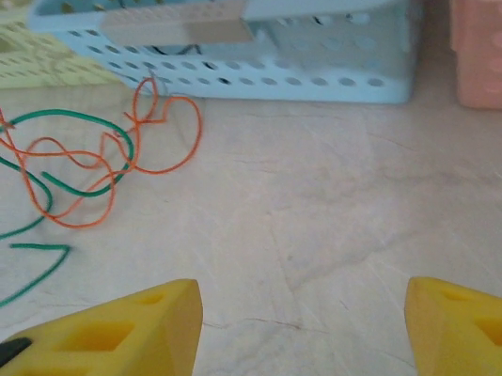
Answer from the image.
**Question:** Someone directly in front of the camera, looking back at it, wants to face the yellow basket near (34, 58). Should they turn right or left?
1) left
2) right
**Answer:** 2) right

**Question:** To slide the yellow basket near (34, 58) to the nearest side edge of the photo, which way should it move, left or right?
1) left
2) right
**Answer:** 1) left

